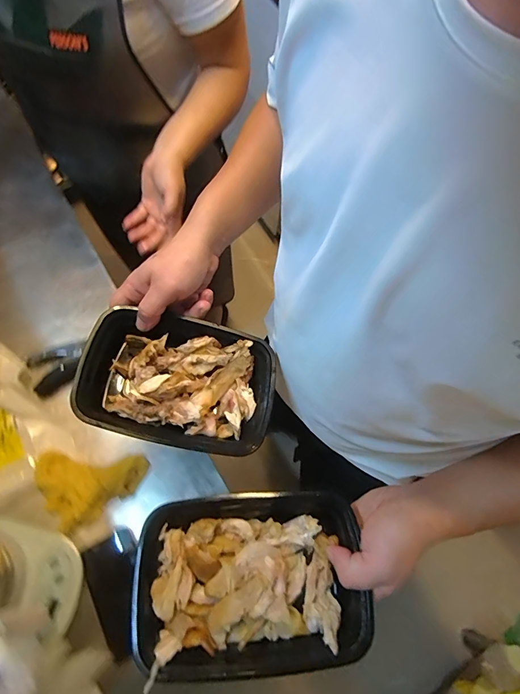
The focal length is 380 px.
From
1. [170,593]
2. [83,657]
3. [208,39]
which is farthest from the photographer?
[208,39]

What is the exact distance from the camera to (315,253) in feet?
0.997

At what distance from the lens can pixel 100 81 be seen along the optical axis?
0.609 m

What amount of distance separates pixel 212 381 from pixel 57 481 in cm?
34.3

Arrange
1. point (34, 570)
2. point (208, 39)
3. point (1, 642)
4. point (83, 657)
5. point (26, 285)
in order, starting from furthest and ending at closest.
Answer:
1. point (26, 285)
2. point (208, 39)
3. point (34, 570)
4. point (83, 657)
5. point (1, 642)

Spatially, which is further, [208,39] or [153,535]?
[208,39]

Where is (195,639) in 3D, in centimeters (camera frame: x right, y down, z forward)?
(-5.7, 25.7, 33.6)

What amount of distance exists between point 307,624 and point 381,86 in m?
0.424

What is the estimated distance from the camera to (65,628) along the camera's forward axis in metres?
0.510

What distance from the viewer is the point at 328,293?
295mm

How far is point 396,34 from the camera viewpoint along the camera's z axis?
0.187m

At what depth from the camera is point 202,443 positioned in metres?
0.426

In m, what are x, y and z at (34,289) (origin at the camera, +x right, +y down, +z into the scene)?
(-0.442, -0.113, 0.749)

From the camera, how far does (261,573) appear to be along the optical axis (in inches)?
14.08

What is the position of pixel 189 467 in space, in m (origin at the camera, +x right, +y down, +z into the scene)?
(-0.120, 0.204, 0.649)

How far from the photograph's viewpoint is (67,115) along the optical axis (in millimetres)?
671

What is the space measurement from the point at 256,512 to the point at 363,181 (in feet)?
1.086

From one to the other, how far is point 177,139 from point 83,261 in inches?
13.35

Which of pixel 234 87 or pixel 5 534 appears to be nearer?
pixel 5 534

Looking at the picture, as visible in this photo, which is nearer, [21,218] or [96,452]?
[96,452]

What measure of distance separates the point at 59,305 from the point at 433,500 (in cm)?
70.7

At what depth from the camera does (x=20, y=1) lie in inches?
21.69

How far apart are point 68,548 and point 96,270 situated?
0.508 m
